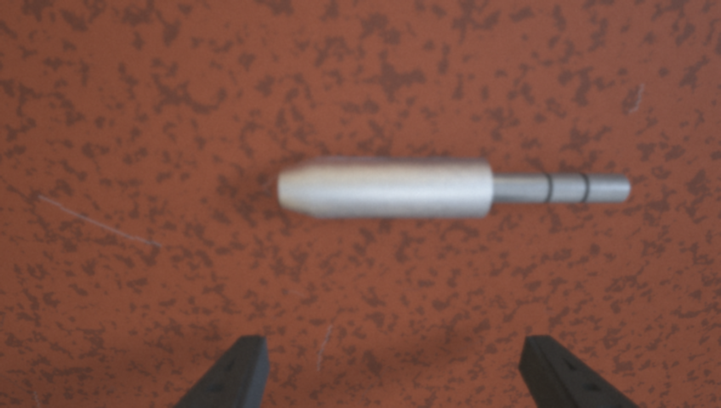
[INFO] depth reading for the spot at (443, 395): 11.1 centimeters
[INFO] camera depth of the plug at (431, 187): 7.1 centimeters
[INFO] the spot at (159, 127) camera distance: 7.7 centimeters
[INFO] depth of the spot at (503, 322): 10.0 centimeters
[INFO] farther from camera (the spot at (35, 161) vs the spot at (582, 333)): The spot at (582, 333)
